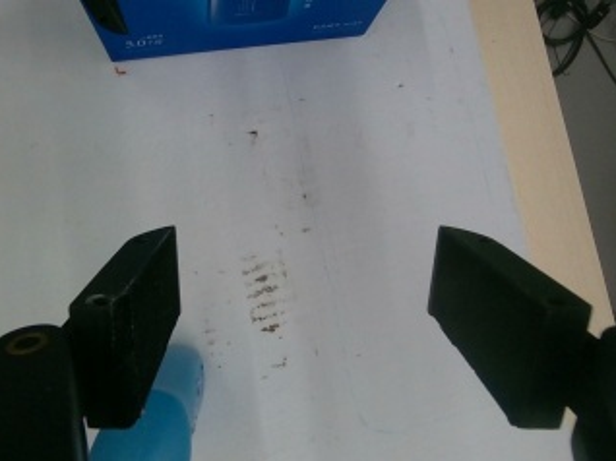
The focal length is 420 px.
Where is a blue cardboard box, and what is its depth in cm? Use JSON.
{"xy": [146, 28], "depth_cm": 34.0}
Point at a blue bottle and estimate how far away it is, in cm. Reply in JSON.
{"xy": [154, 442], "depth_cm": 20.3}
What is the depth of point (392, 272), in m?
0.40
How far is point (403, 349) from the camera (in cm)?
39.0
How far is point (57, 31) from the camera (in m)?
0.39
